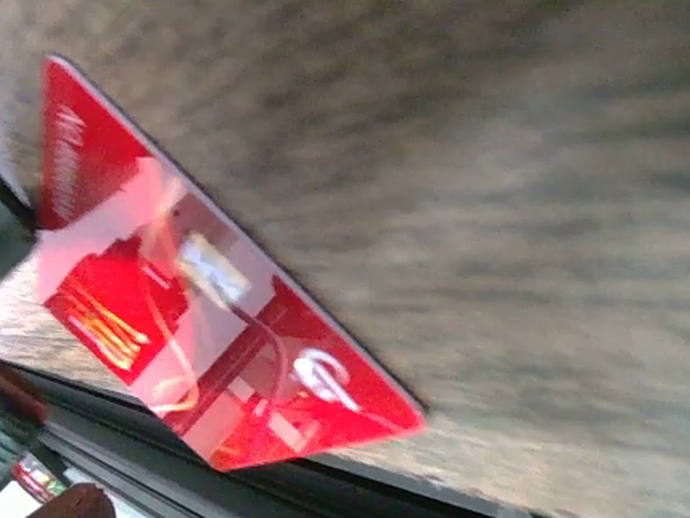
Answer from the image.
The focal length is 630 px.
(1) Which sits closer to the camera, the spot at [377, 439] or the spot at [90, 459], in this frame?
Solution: The spot at [377, 439]
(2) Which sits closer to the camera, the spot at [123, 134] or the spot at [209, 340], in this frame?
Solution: The spot at [123, 134]
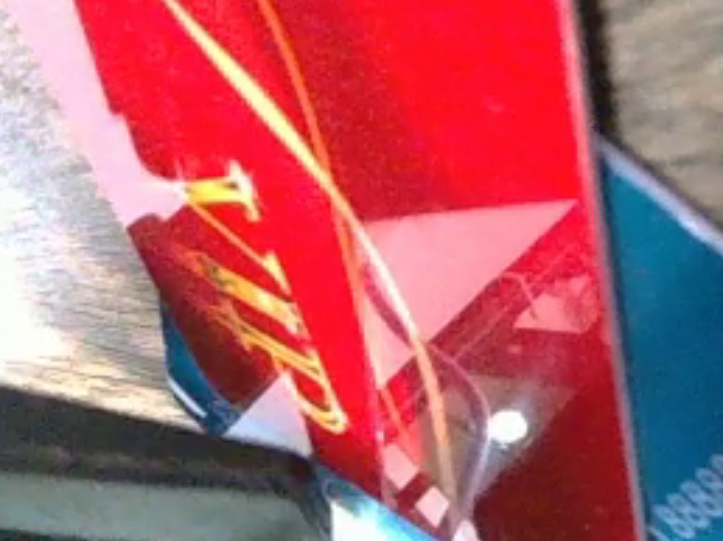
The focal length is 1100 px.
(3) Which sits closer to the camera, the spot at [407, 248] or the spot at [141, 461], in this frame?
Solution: The spot at [407, 248]
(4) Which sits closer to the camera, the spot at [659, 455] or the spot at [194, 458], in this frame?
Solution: The spot at [659, 455]
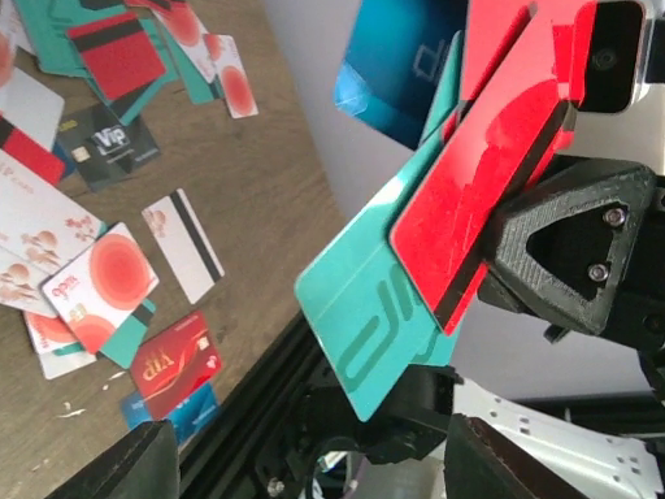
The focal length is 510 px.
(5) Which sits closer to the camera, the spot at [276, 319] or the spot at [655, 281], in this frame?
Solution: The spot at [655, 281]
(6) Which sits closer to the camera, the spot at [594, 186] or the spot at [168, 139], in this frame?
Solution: The spot at [594, 186]
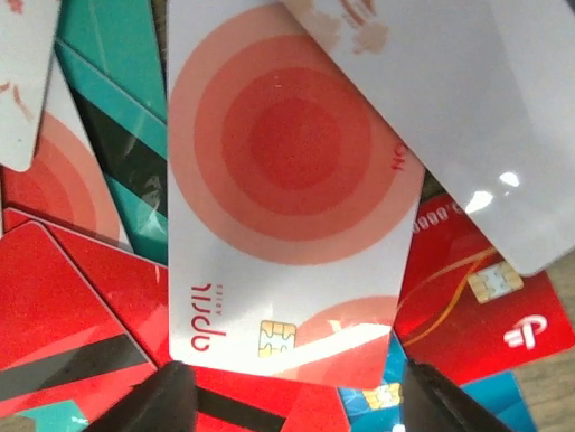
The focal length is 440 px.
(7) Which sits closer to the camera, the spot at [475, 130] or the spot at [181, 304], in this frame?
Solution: The spot at [475, 130]
